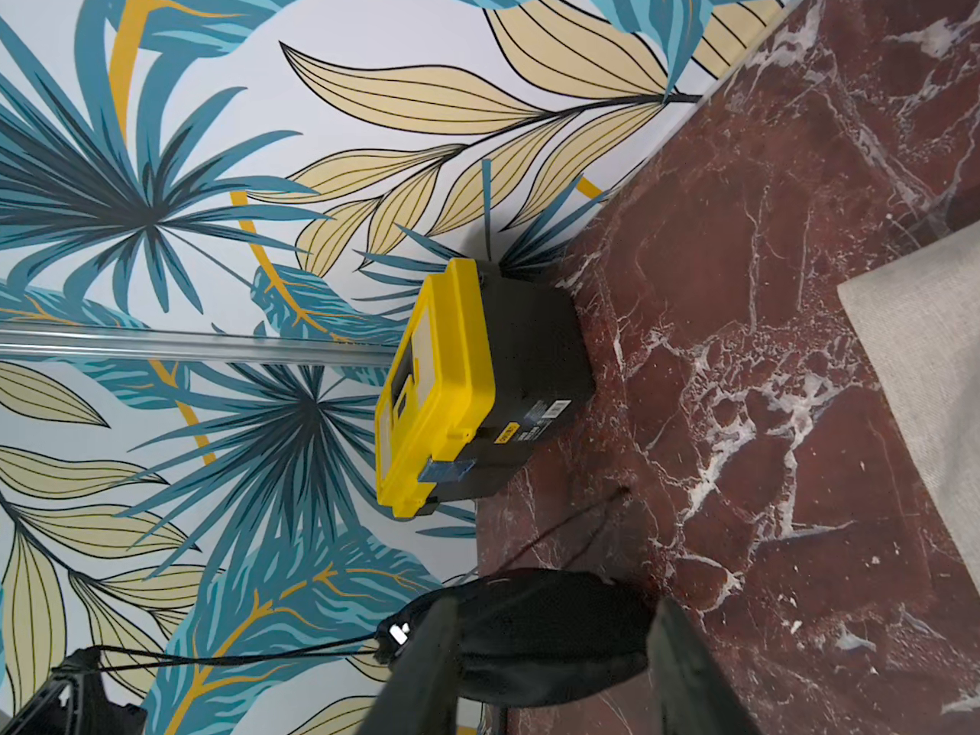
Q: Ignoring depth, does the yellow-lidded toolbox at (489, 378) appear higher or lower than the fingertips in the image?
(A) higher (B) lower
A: (A) higher
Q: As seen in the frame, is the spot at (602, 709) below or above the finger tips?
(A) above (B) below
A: (B) below
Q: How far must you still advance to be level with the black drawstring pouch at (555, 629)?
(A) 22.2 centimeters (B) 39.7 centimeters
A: (A) 22.2 centimeters
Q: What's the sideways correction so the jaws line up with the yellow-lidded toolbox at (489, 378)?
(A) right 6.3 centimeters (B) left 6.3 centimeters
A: (B) left 6.3 centimeters
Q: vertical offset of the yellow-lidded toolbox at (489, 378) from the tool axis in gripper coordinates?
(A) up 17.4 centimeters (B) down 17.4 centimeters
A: (B) down 17.4 centimeters
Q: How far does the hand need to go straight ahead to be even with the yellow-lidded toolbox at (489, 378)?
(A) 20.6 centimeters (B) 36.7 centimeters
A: (B) 36.7 centimeters
